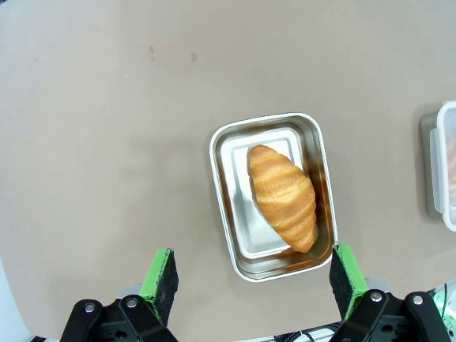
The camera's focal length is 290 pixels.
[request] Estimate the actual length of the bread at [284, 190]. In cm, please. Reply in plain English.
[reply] Tip to tip, the bread at [284, 190] measures about 12.8 cm.
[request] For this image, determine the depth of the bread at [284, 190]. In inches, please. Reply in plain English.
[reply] The distance between the lens and the bread at [284, 190] is 12.6 in.
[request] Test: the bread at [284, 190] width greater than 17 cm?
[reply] No
